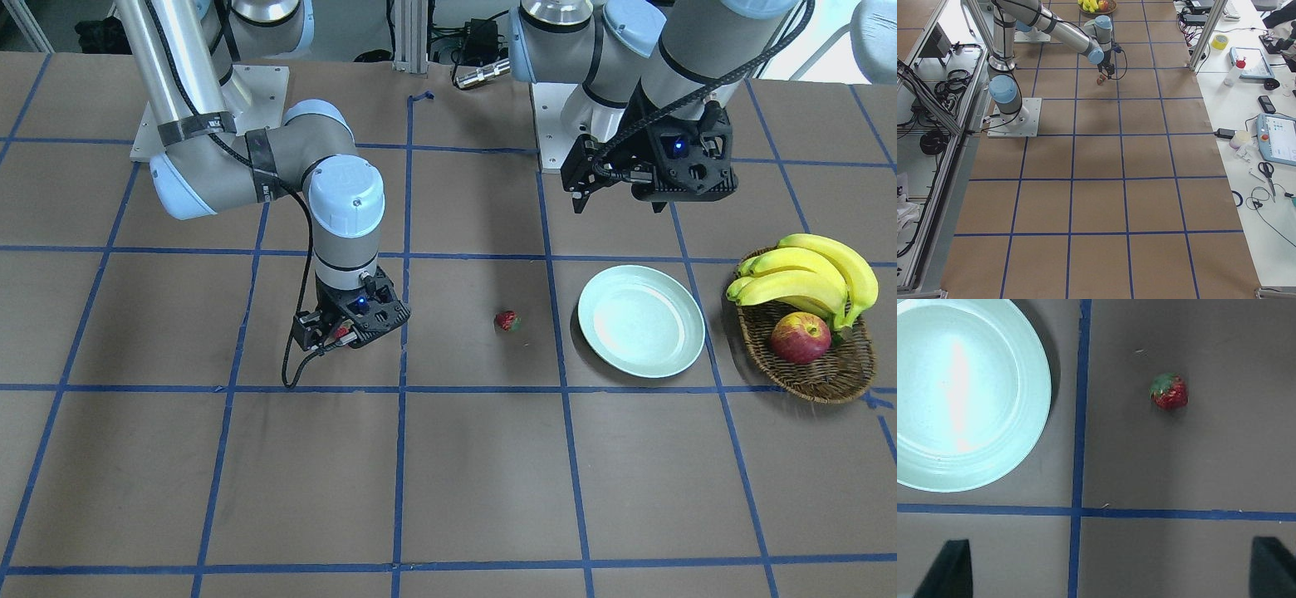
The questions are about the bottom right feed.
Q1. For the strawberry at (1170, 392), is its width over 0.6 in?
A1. Yes

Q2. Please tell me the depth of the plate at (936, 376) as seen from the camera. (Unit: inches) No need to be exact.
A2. 17 in

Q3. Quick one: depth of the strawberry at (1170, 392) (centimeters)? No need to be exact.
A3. 41 cm

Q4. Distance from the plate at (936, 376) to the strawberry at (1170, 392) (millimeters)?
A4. 211 mm

